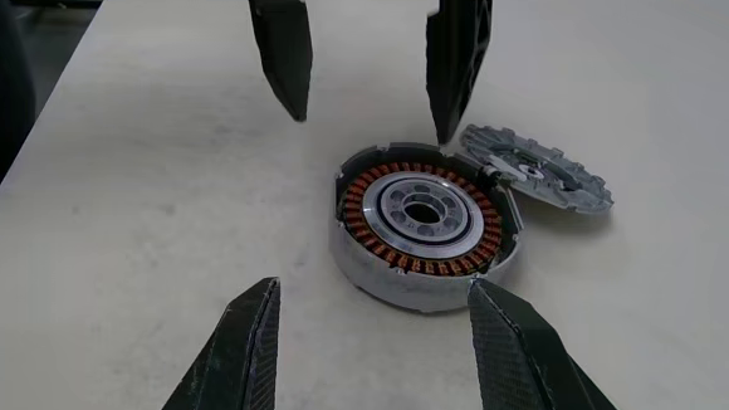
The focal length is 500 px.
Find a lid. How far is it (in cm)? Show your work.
Position in the image: (541, 167)
Edge pixels: (461, 138), (614, 202)
Apparent size = √((614 − 461)² + (202 − 138)²) = 166 px
Physical size ≈ 8.3 cm
Depth = focal length × physical size / apparent size = 500 × 8.3 / 166 = 25.0 cm
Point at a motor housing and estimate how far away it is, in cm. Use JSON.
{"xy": [429, 229], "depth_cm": 21.9}
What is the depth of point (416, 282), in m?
0.20
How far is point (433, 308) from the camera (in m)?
0.21
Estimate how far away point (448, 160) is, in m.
0.25
